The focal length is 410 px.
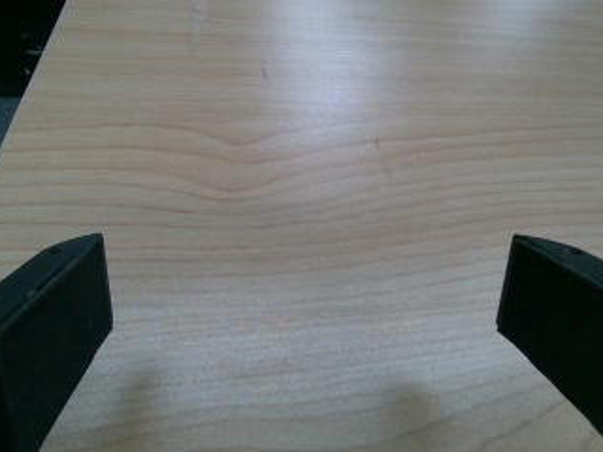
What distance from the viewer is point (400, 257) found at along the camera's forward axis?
141mm

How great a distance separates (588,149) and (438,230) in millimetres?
92

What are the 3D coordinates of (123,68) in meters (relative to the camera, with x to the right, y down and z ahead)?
(-0.084, -0.074, 0.186)

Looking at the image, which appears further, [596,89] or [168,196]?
[596,89]

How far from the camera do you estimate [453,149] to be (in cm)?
17.7

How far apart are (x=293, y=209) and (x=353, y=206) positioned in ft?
0.074

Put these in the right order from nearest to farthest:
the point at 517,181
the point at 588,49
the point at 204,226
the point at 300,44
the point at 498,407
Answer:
1. the point at 498,407
2. the point at 204,226
3. the point at 517,181
4. the point at 300,44
5. the point at 588,49

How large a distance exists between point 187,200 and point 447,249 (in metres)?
0.093

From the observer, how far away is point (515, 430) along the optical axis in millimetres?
113

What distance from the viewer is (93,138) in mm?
157

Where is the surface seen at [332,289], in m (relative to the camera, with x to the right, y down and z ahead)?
(0.010, 0.020, 0.131)

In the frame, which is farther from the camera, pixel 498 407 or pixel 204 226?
pixel 204 226

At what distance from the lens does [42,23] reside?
1255 mm

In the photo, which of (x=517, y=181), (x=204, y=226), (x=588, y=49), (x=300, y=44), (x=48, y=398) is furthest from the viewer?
(x=588, y=49)

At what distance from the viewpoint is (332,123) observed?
17.9 cm

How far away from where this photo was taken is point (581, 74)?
226 mm

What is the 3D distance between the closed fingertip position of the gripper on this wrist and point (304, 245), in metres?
0.025

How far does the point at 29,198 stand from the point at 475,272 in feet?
0.512

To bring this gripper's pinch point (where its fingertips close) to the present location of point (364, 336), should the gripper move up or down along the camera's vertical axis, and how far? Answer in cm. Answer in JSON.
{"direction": "down", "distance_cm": 2.5}

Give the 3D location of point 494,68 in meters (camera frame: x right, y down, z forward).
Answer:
(0.100, -0.082, 0.220)

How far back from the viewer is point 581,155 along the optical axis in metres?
0.185

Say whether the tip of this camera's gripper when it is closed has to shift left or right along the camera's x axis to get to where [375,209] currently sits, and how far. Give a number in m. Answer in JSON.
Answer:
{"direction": "right", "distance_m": 0.027}

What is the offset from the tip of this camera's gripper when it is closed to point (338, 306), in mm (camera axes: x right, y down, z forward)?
(11, 17, 14)

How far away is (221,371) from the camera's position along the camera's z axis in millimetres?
111

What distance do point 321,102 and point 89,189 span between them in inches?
4.15

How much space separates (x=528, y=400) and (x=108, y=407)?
114mm

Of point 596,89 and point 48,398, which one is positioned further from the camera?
point 596,89
